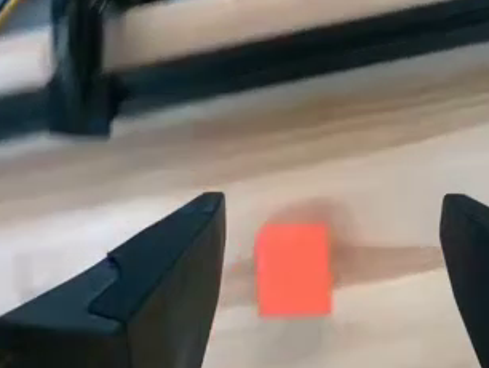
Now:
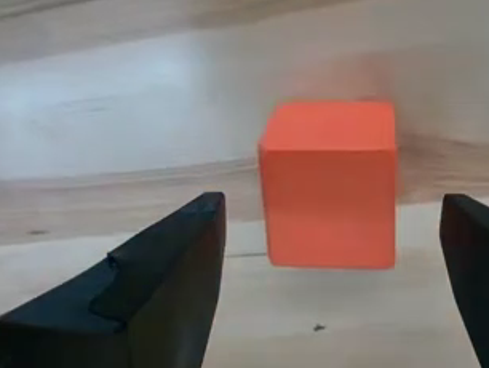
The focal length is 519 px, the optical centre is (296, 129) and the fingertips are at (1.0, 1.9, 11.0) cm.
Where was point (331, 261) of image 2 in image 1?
[296, 309]
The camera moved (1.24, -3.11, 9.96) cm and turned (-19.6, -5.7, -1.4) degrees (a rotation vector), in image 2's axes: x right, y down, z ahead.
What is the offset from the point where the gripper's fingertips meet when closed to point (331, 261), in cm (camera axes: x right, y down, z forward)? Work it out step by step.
In image 1: (296, 309)
Lens distortion: small
With the camera's turn undone = (296, 309) rotated by (19.6, 5.7, 1.4) degrees = (345, 126)
Shift in y = 126 - 261 = -135 px
Pixels from centre = 126 - 129 = -3 px
Depth = (focal length * move down - pixels from centre * move ahead) / shift = (519 * (-3.11) - (-3) * 9.96) / (-135) = (-1614.09 - (-29.88)) / (-135) = -1584.21 / (-135) = 11.7 cm
Right of the camera = (x - centre x) * depth / focal length = (331 - 296) * 11.7 / 519 = 0.8 cm
Down from the camera = (y - centre y) * depth / focal length = (261 - 129) * 11.7 / 519 = 3.0 cm
Offset = (right, down, depth) - fingertips = (0.8, 3.0, 11.7) - (1.0, 1.9, 11.0) = (-0.2, 1.1, 0.7) cm
Between the fingers? maybe
